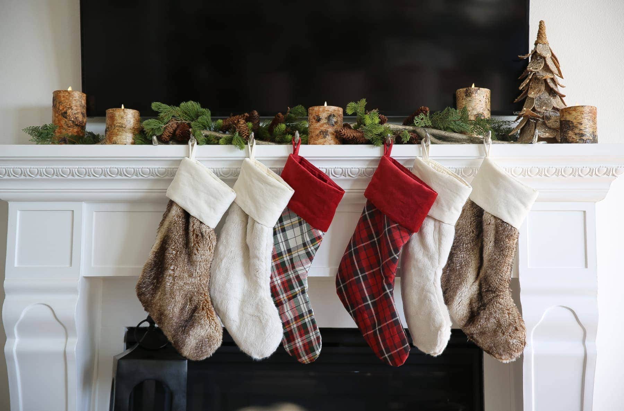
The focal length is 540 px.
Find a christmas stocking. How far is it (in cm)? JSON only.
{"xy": [301, 252], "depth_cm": 132.4}
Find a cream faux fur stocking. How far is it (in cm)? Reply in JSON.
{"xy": [249, 260], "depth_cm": 130.5}
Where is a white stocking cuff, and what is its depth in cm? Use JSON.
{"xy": [502, 194], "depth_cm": 127.4}
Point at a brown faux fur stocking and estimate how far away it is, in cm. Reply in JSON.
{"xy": [484, 283], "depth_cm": 129.6}
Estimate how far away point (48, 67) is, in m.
1.589
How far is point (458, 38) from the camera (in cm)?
152.1
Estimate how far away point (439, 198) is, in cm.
127.4
